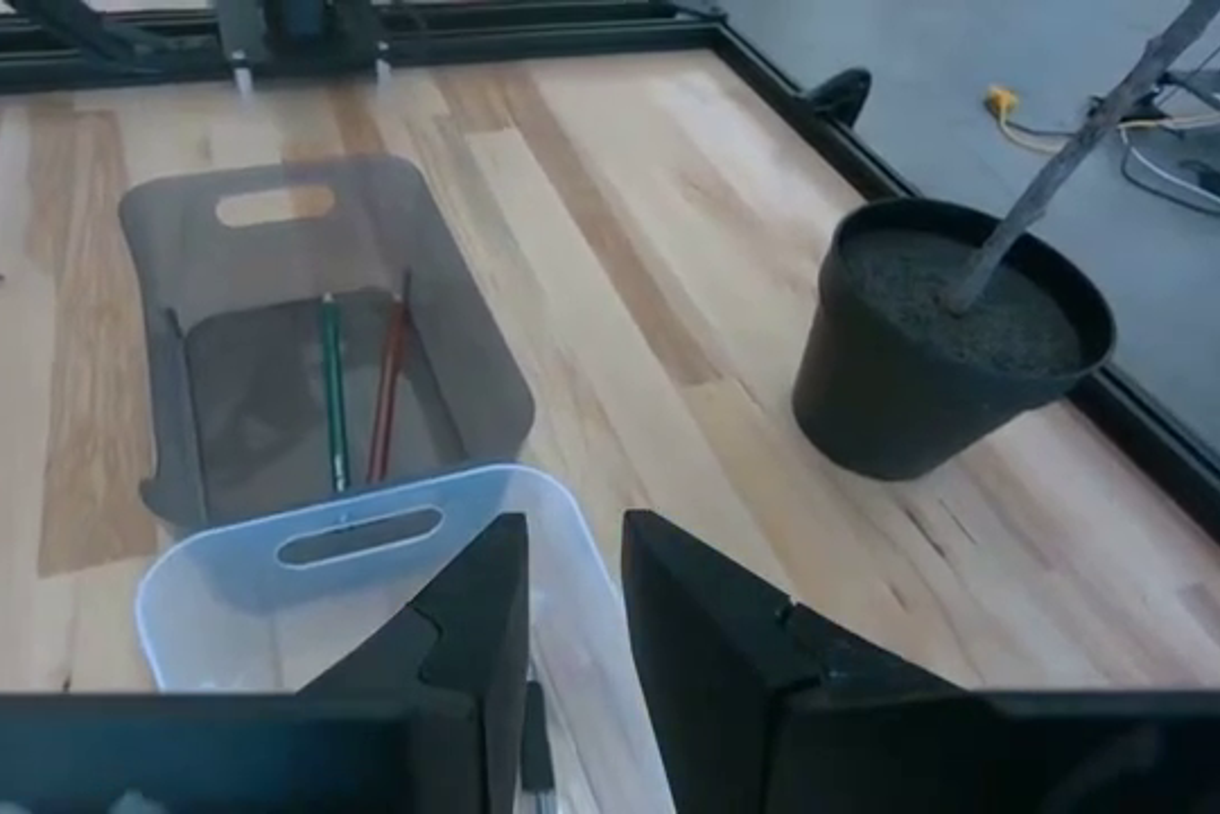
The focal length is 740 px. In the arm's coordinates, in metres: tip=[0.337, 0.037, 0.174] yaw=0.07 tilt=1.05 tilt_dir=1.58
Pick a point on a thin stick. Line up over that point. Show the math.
Thin stick: pixel (1169, 44)
Spot straight below the gripper: (474, 810)
Offset right in the picture ≈ 0.210 m
Offset up in the picture ≈ 0.197 m
Picture right, in the arm's axes = (cos(yaw), sin(yaw)) = (cos(0.07), sin(0.07)) = (0.998, 0.070)
Picture up, in the arm's axes = (-sin(yaw), cos(yaw)) = (-0.070, 0.998)
Move = offset right × picture right + offset up × picture up = 0.210 × (0.998, 0.070) + 0.197 × (-0.070, 0.998) = (0.196, 0.211) m
Goal = tip + move = (0.337, 0.037) + (0.196, 0.211) = (0.533, 0.248) m
Length of the move = √(0.196² + 0.211²) = 0.288 m
Lined up before the move (within 0.02 m)? 0.288 ≥ 0.02, so no
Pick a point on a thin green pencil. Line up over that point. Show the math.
Thin green pencil: pixel (330, 306)
Spot straight below the gripper: (474, 810)
Offset right in the picture ≈ -0.089 m
Offset up in the picture ≈ 0.249 m
Picture right, in the arm's axes = (cos(yaw), sin(yaw)) = (cos(0.07), sin(0.07)) = (0.998, 0.070)
Picture up, in the arm's axes = (-sin(yaw), cos(yaw)) = (-0.070, 0.998)
Move = offset right × picture right + offset up × picture up = -0.089 × (0.998, 0.070) + 0.249 × (-0.070, 0.998) = (-0.106, 0.242) m
Goal = tip + move = (0.337, 0.037) + (-0.106, 0.242) = (0.231, 0.279) m
Length of the move = √((-0.106)² + 0.242²) = 0.264 m
Lined up before the move (within 0.02 m)? 0.264 ≥ 0.02, so no
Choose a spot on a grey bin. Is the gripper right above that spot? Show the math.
Grey bin: pixel (236, 281)
Spot straight below the gripper: (474, 810)
Offset right in the picture ≈ -0.137 m
Offset up in the picture ≈ 0.245 m
Picture right, in the arm's axes = (cos(yaw), sin(yaw)) = (cos(0.07), sin(0.07)) = (0.998, 0.070)
Picture up, in the arm's axes = (-sin(yaw), cos(yaw)) = (-0.070, 0.998)
Move = offset right × picture right + offset up × picture up = -0.137 × (0.998, 0.070) + 0.245 × (-0.070, 0.998) = (-0.154, 0.235) m
Goal = tip + move = (0.337, 0.037) + (-0.154, 0.235) = (0.183, 0.272) m
Length of the move = √((-0.154)² + 0.235²) = 0.281 m
Lined up (within 0.02 m)? 0.281 ≥ 0.02, so no
